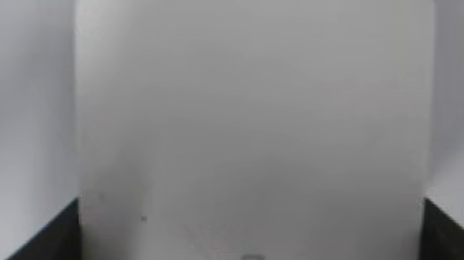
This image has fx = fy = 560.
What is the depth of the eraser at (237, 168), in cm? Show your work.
Actual size ~ 6.2 cm
Opposite edges: (79, 168), (426, 168)
Apparent size = 426 - 79 = 347 px
Depth = focal length * actual size / apparent size = 560 * 6.2 / 347 = 10.0 cm
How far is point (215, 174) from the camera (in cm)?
10.3
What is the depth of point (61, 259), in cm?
9.0
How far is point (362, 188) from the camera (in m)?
0.102
